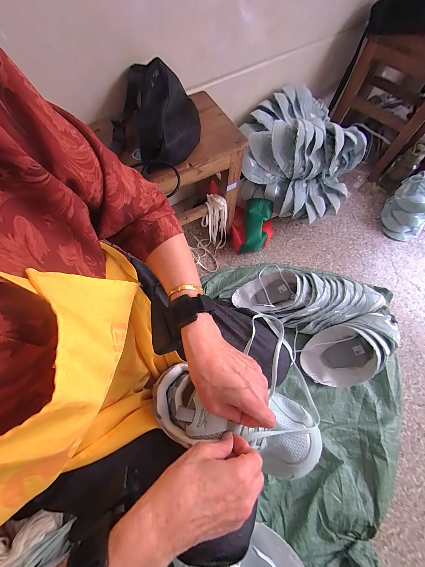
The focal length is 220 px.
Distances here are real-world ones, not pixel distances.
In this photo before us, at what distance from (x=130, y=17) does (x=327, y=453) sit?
1039 mm

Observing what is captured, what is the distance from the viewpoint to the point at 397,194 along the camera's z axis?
0.858 m

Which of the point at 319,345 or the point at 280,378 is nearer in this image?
the point at 280,378

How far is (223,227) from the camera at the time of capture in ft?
2.514

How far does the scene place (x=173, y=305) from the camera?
26.4cm

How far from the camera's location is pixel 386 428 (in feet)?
1.966

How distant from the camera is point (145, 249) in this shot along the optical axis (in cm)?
28.0

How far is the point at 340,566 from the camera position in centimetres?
52.2

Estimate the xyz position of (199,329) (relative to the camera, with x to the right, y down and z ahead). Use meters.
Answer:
(-0.015, 0.052, 0.253)

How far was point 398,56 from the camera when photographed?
661mm

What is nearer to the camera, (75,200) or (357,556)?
(75,200)

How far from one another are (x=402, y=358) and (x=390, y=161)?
74.8 cm

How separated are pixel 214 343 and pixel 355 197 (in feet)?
3.412

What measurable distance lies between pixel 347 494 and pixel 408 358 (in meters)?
0.435

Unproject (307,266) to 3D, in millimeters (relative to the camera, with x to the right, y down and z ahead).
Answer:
(368, -64, 860)

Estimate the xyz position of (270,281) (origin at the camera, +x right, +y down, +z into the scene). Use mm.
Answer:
(204, -8, 786)

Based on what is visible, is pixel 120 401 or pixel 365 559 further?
pixel 365 559

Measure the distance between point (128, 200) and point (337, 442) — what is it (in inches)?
31.03

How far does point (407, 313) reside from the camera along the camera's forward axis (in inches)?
30.11

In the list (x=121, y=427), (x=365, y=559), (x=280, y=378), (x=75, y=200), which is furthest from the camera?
(x=365, y=559)

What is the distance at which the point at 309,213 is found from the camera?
2.637ft

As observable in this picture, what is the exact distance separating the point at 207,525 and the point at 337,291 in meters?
0.640

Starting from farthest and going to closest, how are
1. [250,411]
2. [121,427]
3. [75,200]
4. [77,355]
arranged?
1. [121,427]
2. [250,411]
3. [75,200]
4. [77,355]
